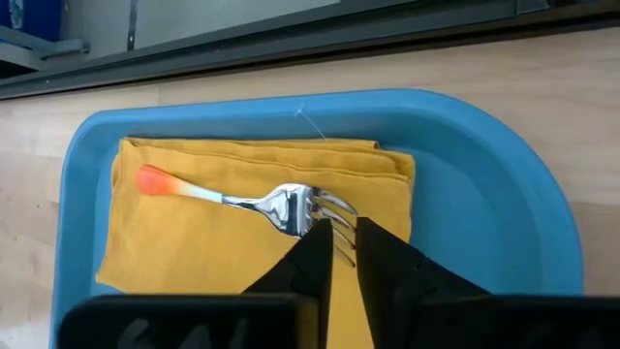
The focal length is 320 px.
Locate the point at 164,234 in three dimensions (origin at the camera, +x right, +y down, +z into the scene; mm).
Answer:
(-97, 38, 204)

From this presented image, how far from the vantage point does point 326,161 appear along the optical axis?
14.5cm

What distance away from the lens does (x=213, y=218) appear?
184 mm

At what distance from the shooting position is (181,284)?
0.639 feet

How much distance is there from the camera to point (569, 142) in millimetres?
108

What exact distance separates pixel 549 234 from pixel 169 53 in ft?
0.73

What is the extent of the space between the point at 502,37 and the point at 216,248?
0.17 meters

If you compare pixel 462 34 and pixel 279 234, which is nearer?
pixel 462 34

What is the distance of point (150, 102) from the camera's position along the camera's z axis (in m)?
0.24

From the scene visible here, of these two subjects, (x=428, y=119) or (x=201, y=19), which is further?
(x=201, y=19)

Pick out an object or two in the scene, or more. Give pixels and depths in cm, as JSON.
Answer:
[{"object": "fork", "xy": [253, 200], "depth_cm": 16.8}, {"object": "yellow-orange napkin", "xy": [195, 243], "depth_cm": 19.0}]

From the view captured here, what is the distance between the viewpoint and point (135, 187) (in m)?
0.22

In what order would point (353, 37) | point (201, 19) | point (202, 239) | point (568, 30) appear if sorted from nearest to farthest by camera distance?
point (568, 30)
point (353, 37)
point (202, 239)
point (201, 19)

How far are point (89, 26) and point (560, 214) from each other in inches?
100.23

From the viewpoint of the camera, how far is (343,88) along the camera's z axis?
155 mm

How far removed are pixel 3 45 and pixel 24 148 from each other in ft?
10.85

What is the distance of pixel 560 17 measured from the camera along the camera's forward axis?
0.327 ft

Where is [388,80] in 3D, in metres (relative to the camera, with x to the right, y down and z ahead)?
(0.036, -0.044, 0.143)
